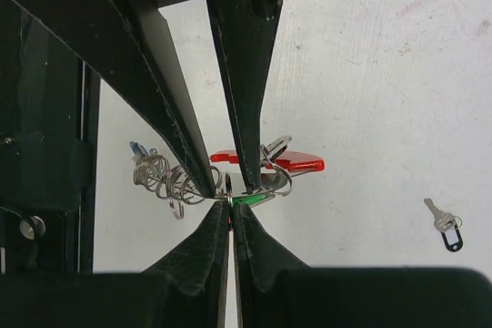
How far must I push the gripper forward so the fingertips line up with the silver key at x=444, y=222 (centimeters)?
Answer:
15.7cm
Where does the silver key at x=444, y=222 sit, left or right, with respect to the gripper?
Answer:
Right
